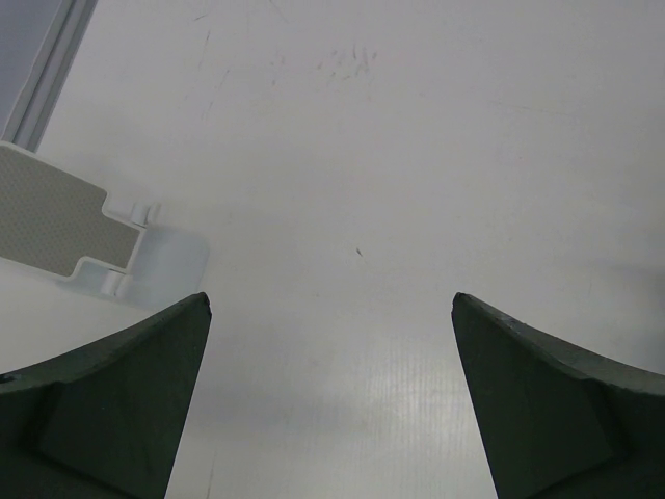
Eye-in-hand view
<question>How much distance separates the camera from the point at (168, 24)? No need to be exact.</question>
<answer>40 cm.</answer>
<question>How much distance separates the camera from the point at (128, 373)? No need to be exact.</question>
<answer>9 cm.</answer>
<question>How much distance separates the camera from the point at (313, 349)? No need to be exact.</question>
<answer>32 cm.</answer>
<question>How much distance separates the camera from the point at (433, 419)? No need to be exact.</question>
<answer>31 cm.</answer>
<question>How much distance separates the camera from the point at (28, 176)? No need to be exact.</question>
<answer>23 cm.</answer>
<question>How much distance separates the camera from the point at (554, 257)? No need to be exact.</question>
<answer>35 cm.</answer>
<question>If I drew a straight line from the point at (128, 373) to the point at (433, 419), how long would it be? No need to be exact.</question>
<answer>27 cm.</answer>
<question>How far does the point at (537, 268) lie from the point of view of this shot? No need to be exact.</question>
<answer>35 cm.</answer>
